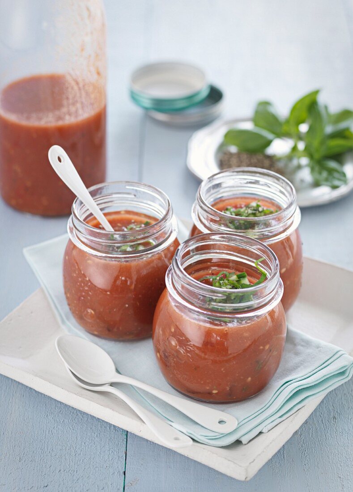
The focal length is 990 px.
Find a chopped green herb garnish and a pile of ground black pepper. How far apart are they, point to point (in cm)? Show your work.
Chopped green herb garnish: pixel (235, 284), depth ≈ 59.6 cm
Pile of ground black pepper: pixel (248, 161), depth ≈ 89.8 cm
Difference across the image ≈ 10.4 cm
Depth difference = 89.8 − 59.6 = 30.2 cm
Total distance = √(difference across the image² + depth difference²) = √(10.4² + 30.2²) = 31.9 cm
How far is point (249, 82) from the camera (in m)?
1.070
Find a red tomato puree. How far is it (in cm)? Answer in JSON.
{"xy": [216, 349], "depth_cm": 57.8}
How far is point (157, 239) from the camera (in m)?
0.631
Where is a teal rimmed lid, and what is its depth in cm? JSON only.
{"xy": [168, 86], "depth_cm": 101.1}
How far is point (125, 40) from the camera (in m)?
1.141
